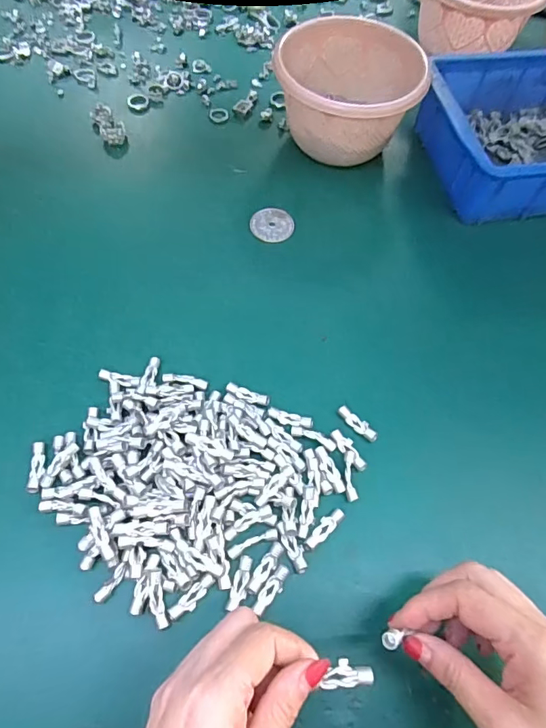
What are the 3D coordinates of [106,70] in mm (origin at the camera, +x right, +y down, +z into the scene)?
(-198, -349, 563)

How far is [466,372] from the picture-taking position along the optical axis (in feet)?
1.330

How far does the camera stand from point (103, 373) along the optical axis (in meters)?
0.372

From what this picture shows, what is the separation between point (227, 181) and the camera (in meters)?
0.489

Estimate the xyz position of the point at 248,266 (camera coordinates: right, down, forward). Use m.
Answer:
(-0.023, -0.091, 0.444)

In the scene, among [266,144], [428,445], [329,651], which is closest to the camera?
[329,651]

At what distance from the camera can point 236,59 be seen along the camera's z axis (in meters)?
0.587

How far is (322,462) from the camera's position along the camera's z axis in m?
0.349

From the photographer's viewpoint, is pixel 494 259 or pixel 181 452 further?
pixel 494 259

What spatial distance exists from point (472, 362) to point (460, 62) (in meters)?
0.327

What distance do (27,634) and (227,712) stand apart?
165 mm

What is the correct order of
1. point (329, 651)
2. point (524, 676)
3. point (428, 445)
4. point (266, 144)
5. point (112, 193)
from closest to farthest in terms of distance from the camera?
point (524, 676) < point (329, 651) < point (428, 445) < point (112, 193) < point (266, 144)

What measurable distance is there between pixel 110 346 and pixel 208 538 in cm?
17.9

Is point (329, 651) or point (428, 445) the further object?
point (428, 445)

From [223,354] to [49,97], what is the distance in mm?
391

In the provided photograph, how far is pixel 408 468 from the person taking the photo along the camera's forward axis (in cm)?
36.2

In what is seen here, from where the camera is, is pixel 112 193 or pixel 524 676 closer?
pixel 524 676

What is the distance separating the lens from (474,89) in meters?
0.522

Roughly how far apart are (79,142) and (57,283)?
0.191m

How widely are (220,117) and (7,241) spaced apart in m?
0.271

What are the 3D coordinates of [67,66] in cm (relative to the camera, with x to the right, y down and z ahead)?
(-24.3, -35.2, 56.0)

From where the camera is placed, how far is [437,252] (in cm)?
47.6

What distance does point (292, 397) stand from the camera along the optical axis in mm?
382
